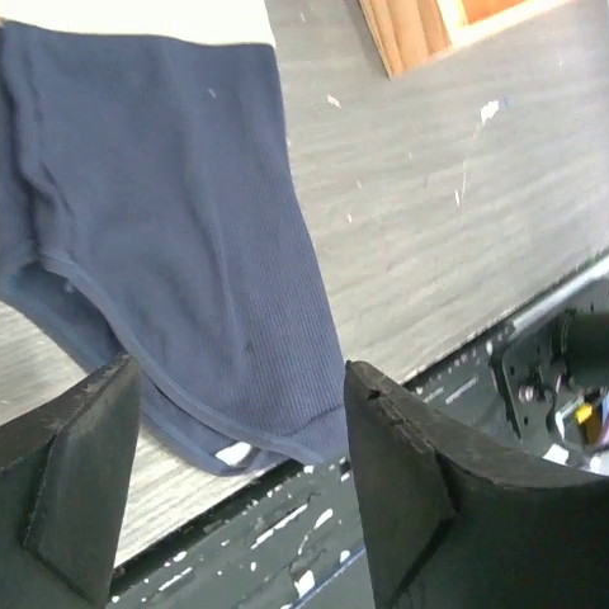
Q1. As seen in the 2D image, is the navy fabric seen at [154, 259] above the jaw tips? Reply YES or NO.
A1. YES.

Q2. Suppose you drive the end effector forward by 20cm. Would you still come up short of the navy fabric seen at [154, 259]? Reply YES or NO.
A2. NO

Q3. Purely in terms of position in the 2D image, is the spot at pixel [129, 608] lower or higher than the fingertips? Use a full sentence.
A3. In the 2D image, the spot at pixel [129, 608] appears lower than the fingertips.

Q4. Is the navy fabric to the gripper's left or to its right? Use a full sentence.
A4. With the gripper as reference, the navy fabric sits to the left.

